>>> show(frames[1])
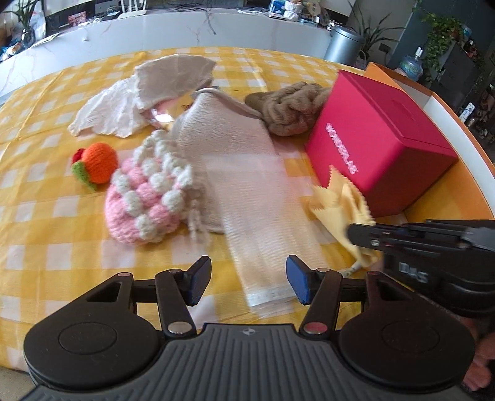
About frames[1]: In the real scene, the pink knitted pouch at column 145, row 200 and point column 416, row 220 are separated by 29.8cm, point to point.
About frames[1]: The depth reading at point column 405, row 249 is 11.0cm.
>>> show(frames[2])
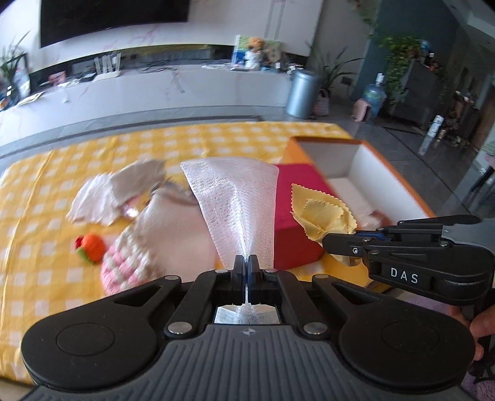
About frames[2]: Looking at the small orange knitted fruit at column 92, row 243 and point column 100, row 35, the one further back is point column 100, row 35.
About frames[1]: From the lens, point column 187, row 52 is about 39.6cm away.
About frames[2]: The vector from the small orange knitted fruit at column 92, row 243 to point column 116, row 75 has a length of 153.5cm.
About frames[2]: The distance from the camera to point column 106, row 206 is 34.0cm.
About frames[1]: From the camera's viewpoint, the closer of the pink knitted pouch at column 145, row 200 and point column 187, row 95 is the pink knitted pouch at column 145, row 200.
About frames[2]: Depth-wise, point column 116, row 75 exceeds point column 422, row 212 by 88.5cm.
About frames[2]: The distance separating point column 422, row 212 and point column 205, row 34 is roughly 184.0cm.
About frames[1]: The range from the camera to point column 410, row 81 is 29.4cm.
